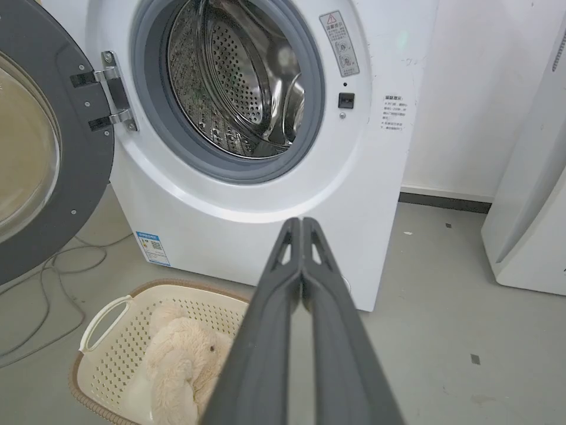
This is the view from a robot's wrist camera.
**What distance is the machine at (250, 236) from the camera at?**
about 24.6 in

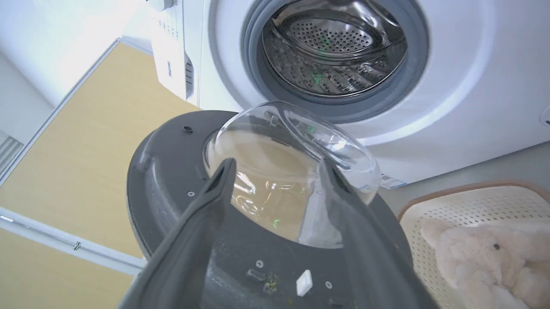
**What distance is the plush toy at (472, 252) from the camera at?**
about 12.2 in

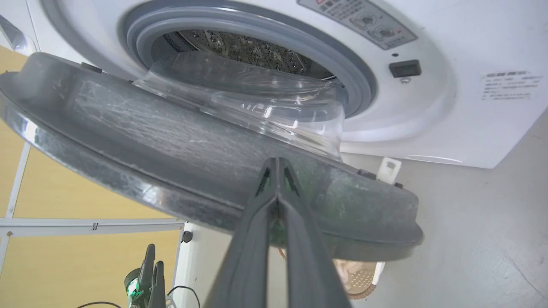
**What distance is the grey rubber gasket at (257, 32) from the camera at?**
about 6.7 in

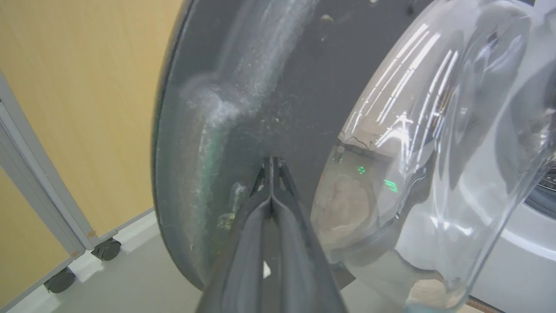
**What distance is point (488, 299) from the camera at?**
about 18.8 in

